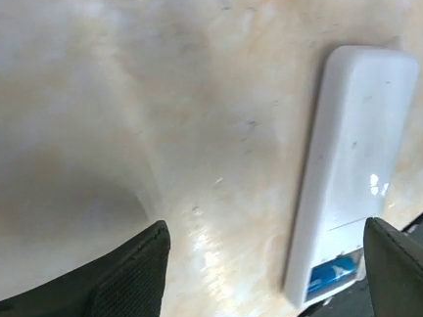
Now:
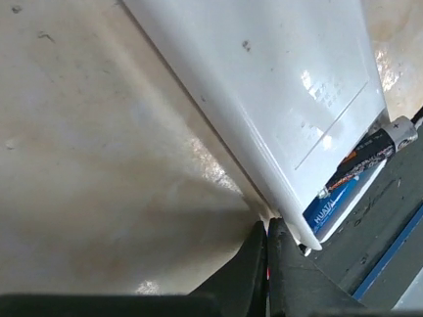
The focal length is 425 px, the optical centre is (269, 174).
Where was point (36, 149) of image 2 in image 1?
[226, 203]
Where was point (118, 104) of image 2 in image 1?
[263, 187]
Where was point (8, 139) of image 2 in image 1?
[218, 196]
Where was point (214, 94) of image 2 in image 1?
[315, 192]
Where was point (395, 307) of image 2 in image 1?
on the gripper
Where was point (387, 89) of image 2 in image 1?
[395, 202]
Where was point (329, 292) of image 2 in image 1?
on the gripper
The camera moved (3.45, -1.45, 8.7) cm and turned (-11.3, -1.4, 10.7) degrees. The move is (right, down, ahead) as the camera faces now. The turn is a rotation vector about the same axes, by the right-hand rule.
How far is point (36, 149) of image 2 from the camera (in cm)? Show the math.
In image 1: (226, 203)
Lens distortion: small
Without the rotation = (226, 203) rotated by (11.3, 1.4, -10.7) degrees = (235, 126)
Parallax in x = 235 - 36 = 199 px
Pixels from centre = 235 - 269 = -34 px
Depth = (focal length · move right - pixels from centre · move ahead) / parallax = (425 · 3.45 - (-34) · 8.7) / 199 = (1466.25 - (-295.8)) / 199 = 1762.05 / 199 = 8.9 cm
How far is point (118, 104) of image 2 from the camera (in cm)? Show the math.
In image 1: (263, 187)
Lens distortion: small
Without the rotation = (263, 187) rotated by (11.3, 1.4, -10.7) degrees = (268, 103)
Parallax in x = 268 - 118 = 150 px
Pixels from centre = 268 - 269 = -1 px
Depth = (focal length · move right - pixels from centre · move ahead) / parallax = (425 · 3.45 - (-1) · 8.7) / 150 = (1466.25 - (-8.7)) / 150 = 1474.95 / 150 = 9.8 cm
